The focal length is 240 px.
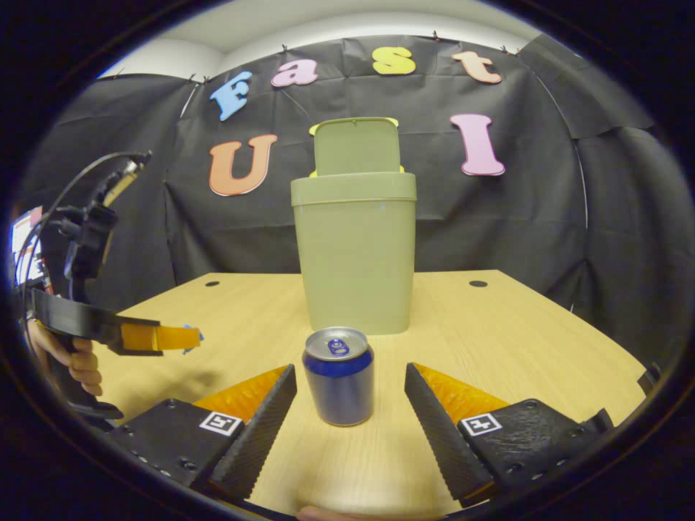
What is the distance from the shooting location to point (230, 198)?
831mm

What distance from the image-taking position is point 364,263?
35.7 cm

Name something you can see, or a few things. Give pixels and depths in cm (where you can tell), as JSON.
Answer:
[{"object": "screen", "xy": [25, 246]}, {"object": "blue pop can", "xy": [339, 376], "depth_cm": 15.9}, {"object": "bin", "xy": [355, 253], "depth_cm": 35.4}]

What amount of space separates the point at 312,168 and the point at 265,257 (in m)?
0.429

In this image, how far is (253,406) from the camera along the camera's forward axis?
0.086 meters

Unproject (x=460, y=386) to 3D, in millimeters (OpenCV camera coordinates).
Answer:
(62, 79, 99)

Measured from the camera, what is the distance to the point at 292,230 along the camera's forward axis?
83.6 cm

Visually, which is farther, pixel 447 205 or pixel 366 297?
pixel 447 205

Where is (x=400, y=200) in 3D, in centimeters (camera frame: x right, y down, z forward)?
(7.8, -10.1, 32.6)

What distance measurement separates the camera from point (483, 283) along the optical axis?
592 millimetres

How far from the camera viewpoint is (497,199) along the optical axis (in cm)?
66.3

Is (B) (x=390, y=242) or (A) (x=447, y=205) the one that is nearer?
(B) (x=390, y=242)

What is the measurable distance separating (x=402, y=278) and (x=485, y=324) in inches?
7.90

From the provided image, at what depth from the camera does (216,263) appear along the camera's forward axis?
900 mm

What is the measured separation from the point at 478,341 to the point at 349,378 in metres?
0.267

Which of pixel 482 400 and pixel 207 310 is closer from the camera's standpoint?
pixel 482 400

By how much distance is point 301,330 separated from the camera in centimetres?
40.7

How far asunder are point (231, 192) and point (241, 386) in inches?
36.52
